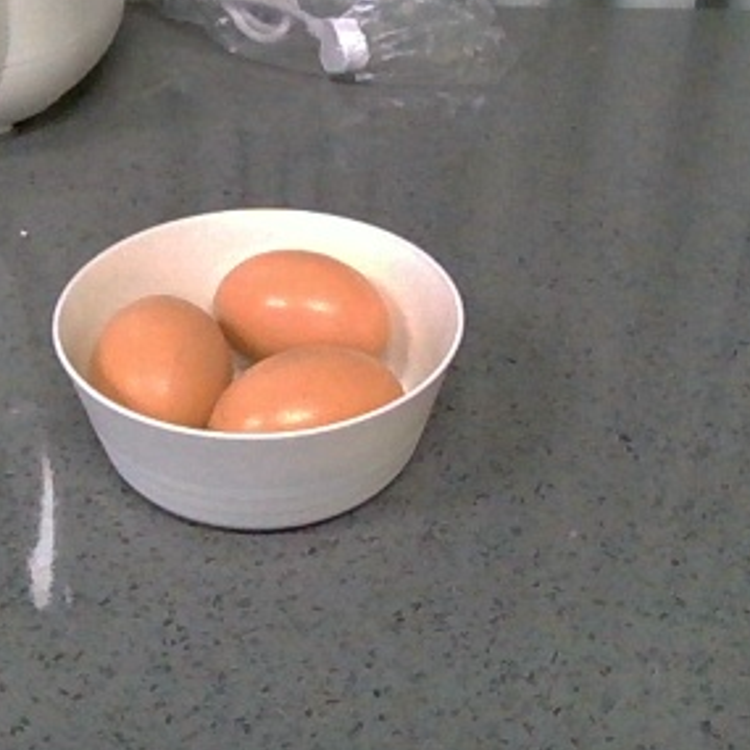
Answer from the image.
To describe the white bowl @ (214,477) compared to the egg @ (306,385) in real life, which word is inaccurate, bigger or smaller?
smaller
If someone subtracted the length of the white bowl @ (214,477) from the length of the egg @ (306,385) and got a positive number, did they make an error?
yes
